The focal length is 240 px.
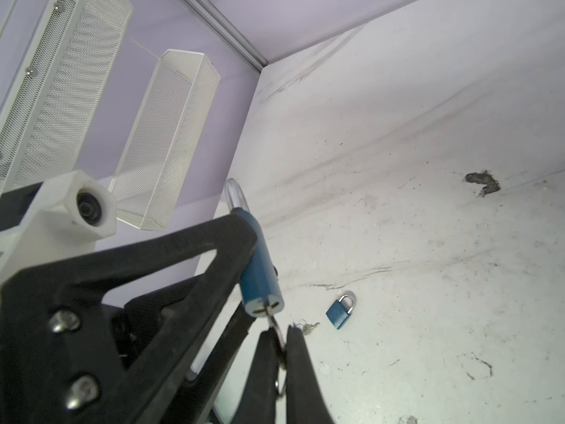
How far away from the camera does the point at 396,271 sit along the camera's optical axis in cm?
29.0

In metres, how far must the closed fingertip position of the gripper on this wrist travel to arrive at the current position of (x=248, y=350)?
0.37

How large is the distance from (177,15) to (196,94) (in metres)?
0.25

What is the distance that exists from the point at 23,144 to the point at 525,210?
57.8cm

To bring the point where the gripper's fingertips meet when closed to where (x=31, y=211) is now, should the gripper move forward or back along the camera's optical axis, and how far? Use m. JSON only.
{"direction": "forward", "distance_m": 0.019}

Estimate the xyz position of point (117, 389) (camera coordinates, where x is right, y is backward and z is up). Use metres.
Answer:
(-0.043, -0.062, -0.043)

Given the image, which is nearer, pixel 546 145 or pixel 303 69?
pixel 546 145

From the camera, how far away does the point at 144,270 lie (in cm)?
8.5

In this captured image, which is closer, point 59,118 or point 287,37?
point 59,118

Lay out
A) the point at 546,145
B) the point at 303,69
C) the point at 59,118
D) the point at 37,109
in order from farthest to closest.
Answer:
the point at 303,69
the point at 59,118
the point at 37,109
the point at 546,145

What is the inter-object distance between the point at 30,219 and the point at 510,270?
35.5cm

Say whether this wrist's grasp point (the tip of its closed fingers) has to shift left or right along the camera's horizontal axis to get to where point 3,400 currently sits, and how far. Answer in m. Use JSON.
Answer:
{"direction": "left", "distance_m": 0.067}

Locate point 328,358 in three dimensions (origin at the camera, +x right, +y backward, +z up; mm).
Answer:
(60, -320, -180)

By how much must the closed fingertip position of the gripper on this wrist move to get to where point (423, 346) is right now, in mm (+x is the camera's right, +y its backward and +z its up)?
(150, -160, -84)

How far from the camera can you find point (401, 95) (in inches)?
13.58

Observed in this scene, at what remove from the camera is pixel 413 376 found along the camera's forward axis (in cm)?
25.5

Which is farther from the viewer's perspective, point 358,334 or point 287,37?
point 287,37

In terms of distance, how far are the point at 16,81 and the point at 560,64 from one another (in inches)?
28.61

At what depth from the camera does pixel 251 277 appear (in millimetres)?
90

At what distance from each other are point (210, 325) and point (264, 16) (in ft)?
2.12

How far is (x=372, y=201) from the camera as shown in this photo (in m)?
0.34

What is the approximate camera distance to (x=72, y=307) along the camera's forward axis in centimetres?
7.5

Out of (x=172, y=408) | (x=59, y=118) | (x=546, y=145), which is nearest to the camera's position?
(x=172, y=408)

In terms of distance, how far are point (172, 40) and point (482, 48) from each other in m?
0.58

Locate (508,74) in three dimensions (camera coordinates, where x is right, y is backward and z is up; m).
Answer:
(0.251, -0.265, 0.143)

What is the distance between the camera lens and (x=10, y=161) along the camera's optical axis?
38.4cm

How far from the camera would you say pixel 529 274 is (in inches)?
8.56
